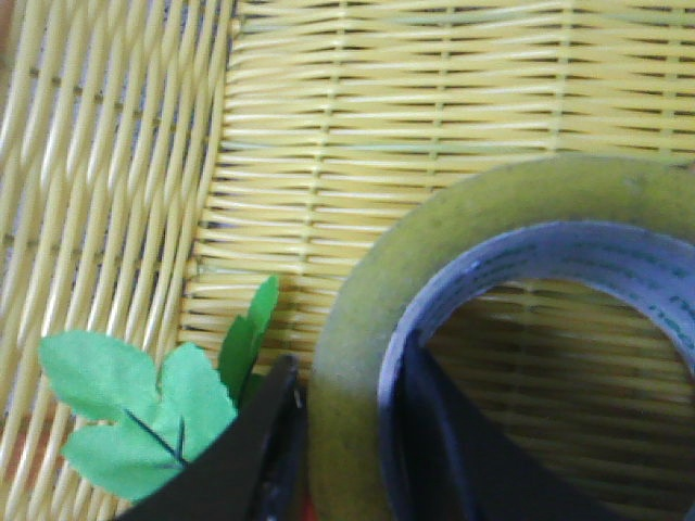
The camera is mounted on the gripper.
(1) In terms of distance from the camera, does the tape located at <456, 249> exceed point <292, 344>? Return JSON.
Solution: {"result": false}
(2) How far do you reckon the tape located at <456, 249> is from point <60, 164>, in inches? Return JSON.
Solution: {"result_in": 4.4}
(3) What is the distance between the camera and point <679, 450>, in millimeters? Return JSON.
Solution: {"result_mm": 142}
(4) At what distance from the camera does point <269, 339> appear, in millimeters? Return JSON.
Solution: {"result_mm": 165}
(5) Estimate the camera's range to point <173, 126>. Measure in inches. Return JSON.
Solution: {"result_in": 6.9}
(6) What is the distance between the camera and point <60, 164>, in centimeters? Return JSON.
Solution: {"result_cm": 14.9}
